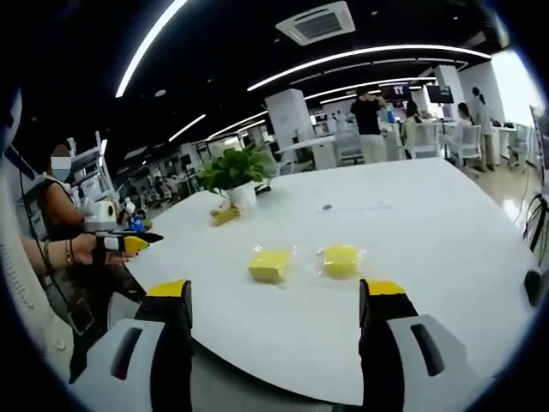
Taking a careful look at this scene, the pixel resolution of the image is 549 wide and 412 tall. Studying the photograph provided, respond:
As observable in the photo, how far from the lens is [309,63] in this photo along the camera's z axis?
315.2 cm

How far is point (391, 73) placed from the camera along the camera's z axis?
4047 mm

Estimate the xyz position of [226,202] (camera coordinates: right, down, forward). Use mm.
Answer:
(-253, -4, 897)

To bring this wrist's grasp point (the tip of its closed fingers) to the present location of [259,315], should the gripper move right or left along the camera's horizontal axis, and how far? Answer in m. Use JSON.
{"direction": "left", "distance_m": 0.045}

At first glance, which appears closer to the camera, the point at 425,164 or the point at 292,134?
the point at 425,164

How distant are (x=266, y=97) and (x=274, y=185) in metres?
4.943

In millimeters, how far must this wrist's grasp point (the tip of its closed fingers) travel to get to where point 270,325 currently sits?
243

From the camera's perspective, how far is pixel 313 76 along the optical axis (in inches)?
175.71

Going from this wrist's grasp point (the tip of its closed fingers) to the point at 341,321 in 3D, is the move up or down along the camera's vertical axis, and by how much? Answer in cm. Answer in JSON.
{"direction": "down", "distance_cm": 15.4}

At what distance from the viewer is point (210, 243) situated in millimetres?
691

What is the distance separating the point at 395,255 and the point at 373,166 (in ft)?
2.572

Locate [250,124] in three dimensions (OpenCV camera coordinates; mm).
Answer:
(-807, -2530, 5455)

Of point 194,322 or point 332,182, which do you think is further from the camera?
point 332,182

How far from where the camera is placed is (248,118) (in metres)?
5.384

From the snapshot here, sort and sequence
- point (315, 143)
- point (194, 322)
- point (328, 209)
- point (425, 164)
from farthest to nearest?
1. point (315, 143)
2. point (425, 164)
3. point (328, 209)
4. point (194, 322)

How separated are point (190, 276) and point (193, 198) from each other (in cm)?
139.2

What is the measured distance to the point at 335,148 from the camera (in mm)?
3111

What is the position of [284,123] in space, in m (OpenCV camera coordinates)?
(0.255, -2.371, 5.018)

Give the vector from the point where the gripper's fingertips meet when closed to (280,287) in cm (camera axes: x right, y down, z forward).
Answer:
(0.0, 13.9, 25.4)

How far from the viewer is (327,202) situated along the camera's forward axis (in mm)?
727

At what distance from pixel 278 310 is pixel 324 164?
126.82 inches

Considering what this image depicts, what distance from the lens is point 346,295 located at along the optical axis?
0.994ft

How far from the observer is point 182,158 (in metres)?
5.502

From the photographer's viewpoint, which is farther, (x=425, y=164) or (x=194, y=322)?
(x=425, y=164)

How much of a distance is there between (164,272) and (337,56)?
4.594 meters

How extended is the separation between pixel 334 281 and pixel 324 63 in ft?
17.409

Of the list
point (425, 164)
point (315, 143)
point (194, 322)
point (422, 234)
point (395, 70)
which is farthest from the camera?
point (395, 70)
